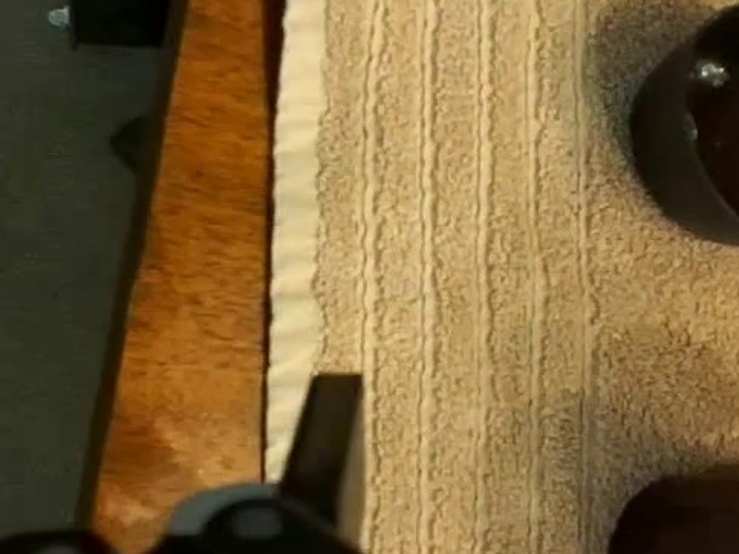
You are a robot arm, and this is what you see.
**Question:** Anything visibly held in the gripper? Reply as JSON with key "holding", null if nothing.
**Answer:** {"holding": null}

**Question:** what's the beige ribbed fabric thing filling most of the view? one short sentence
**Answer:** It's a towel.

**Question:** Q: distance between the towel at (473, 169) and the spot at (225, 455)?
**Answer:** approximately 11.5 cm

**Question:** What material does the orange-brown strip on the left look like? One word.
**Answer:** Wood

